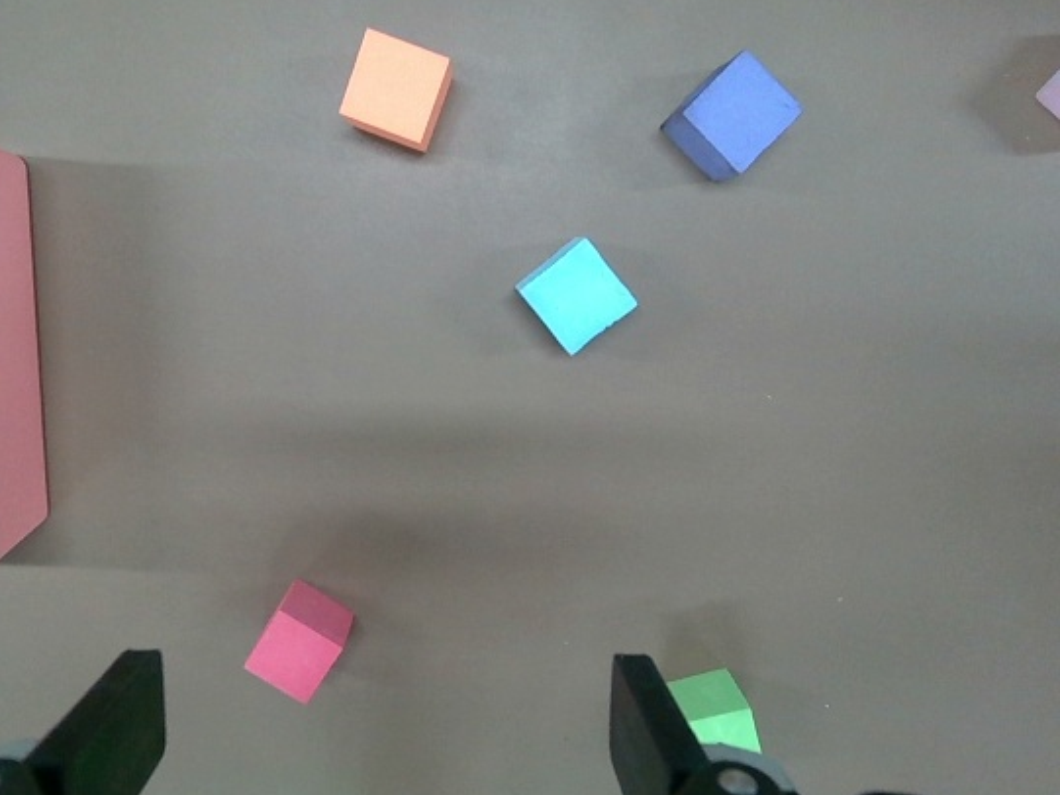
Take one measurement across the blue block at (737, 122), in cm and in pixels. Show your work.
True size ≈ 6.1 cm
Edge pixels: (701, 87), (765, 150)
Apparent size = √((765 − 701)² + (150 − 87)²) = 90 px
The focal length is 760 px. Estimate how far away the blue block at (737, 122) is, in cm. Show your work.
Depth = focal length × true size ÷ apparent size = 760 × 6.1 ÷ 90 = 51.5 cm
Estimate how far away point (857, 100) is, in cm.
56.1
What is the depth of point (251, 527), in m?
0.636
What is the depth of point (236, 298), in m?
0.602
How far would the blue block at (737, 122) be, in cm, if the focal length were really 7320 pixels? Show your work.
Depth = focal length × true size ÷ apparent size = 7320 × 6.1 ÷ 90 = 496.1 cm
